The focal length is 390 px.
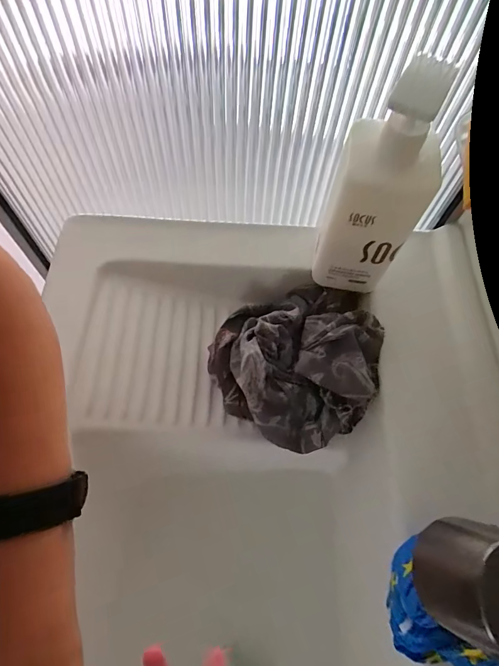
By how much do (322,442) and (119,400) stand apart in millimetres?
223

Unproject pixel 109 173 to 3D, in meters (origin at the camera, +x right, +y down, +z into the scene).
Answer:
(-0.203, -0.231, 0.562)

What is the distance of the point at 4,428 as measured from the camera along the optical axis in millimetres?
203

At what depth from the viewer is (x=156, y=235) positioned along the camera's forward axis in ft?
1.65

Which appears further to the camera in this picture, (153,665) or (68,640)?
(153,665)

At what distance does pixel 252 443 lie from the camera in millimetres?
503

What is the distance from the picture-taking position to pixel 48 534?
0.21 m

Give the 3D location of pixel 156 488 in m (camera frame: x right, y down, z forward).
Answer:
(-0.114, 0.191, 0.474)

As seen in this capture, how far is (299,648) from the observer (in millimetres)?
427

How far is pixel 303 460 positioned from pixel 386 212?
322 millimetres

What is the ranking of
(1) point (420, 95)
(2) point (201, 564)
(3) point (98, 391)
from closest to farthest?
1. (1) point (420, 95)
2. (3) point (98, 391)
3. (2) point (201, 564)

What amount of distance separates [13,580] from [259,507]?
0.34 m

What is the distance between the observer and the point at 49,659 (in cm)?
19.4

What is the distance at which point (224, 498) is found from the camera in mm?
491

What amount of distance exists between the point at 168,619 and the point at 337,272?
42.7 centimetres

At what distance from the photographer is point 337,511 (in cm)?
48.6

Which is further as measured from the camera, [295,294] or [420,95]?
[295,294]

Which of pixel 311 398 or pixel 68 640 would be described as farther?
pixel 311 398

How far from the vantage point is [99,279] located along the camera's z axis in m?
0.46

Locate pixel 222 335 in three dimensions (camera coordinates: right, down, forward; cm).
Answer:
(-3.1, 0.3, 43.6)

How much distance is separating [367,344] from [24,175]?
0.47m

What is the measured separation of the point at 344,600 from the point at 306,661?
0.237ft

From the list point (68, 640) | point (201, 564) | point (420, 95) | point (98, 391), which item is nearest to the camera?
point (68, 640)
